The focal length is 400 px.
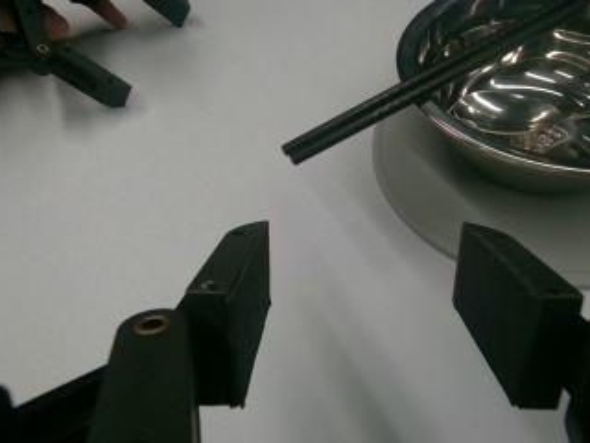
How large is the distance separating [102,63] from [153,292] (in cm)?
21.2

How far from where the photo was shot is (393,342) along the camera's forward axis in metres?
0.155

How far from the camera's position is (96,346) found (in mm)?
177

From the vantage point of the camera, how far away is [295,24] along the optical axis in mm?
300

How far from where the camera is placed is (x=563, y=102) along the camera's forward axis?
19.6 cm

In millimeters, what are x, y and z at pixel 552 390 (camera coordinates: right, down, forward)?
(47, 31, 69)

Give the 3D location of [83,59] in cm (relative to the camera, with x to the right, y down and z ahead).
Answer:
(-12.6, -9.7, 24.8)

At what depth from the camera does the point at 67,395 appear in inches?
2.55

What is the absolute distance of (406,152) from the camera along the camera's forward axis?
8.02 inches

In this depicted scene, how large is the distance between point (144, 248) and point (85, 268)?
29 mm

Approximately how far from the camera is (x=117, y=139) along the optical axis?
0.255 metres

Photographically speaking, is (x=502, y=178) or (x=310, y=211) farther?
(x=310, y=211)

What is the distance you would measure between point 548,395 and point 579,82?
0.192m

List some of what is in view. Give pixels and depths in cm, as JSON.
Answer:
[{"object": "metal bowl", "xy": [524, 157], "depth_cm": 13.2}, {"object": "bare white tabletop", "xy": [118, 185], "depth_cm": 23.1}]

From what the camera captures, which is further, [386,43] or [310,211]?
[386,43]

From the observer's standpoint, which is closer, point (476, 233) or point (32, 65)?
point (476, 233)

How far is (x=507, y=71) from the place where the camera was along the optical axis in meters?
0.203

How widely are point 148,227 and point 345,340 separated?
0.116 meters
